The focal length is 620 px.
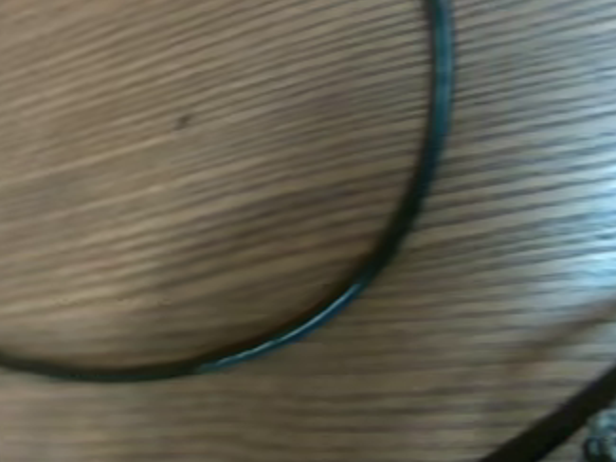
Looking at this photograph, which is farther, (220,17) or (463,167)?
(220,17)

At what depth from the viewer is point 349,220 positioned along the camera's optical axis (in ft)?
0.53

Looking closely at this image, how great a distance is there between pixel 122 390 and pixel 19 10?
12.7 centimetres

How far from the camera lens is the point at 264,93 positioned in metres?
0.17

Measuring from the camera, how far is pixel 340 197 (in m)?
0.16

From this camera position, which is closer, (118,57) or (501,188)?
(501,188)

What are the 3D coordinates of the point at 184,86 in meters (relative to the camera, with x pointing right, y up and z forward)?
(-0.036, 0.042, 0.178)

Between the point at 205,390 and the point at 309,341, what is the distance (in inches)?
1.41

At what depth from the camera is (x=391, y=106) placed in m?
0.16

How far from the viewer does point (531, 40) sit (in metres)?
0.15

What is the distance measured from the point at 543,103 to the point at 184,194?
0.10 m

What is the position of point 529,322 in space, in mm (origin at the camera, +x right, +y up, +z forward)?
(53, -22, 148)

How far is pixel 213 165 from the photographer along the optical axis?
175mm

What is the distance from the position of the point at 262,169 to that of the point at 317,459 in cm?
8.0

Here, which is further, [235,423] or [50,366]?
[50,366]

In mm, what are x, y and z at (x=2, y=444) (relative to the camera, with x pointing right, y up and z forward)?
(-103, -72, 203)

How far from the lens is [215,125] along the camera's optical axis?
0.17 metres

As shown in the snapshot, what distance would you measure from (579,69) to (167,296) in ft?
0.41

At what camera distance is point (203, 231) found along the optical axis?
0.18m

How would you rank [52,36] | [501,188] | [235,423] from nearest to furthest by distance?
[501,188] < [235,423] < [52,36]

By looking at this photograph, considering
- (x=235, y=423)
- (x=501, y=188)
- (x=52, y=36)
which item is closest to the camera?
(x=501, y=188)

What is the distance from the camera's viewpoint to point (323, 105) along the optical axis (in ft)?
0.54

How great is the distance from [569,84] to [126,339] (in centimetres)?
14.1
